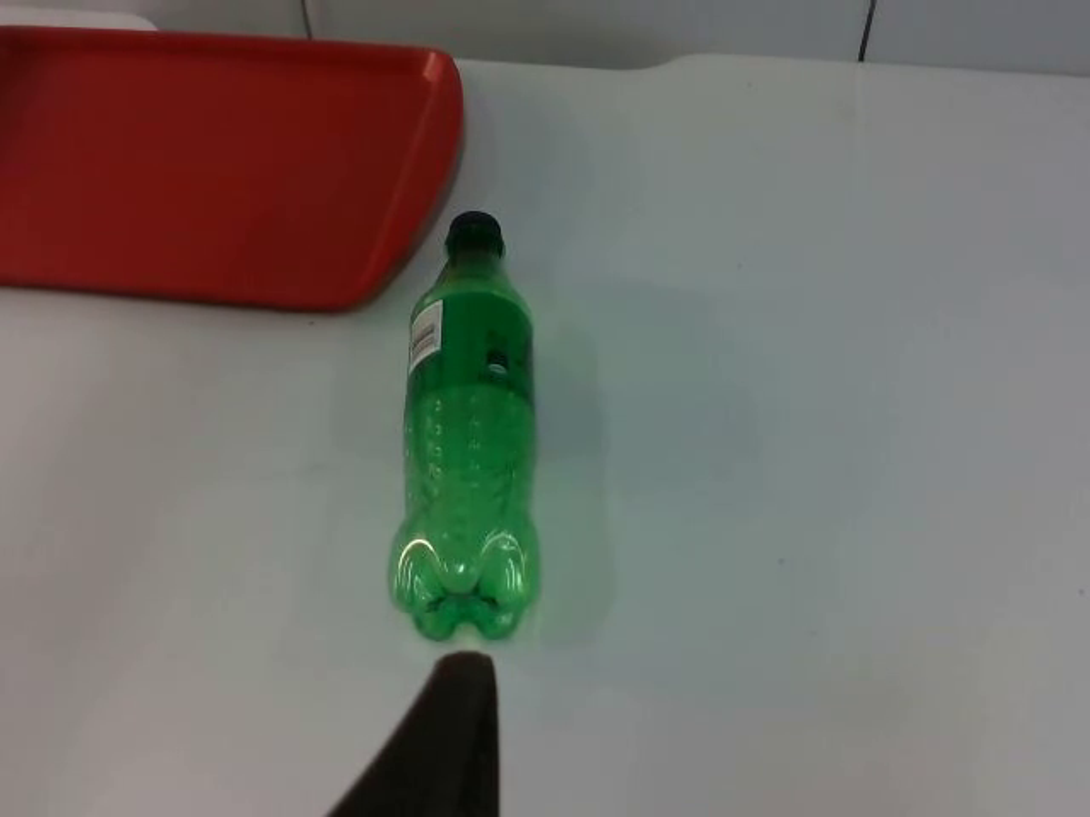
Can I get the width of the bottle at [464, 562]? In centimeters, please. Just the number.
5.7
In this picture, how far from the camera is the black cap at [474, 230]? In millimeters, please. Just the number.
546
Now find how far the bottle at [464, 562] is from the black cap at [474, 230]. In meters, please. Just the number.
0.211
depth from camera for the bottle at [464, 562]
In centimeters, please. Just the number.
40.7
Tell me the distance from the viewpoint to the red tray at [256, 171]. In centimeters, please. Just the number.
64.6
